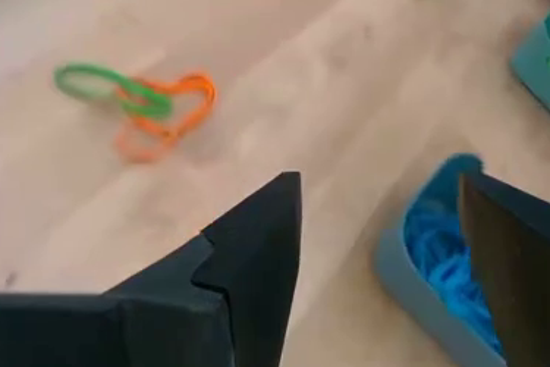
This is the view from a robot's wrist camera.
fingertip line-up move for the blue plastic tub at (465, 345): Right by 6.8 cm, down by 16.9 cm.
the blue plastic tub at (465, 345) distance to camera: 28.2 cm.
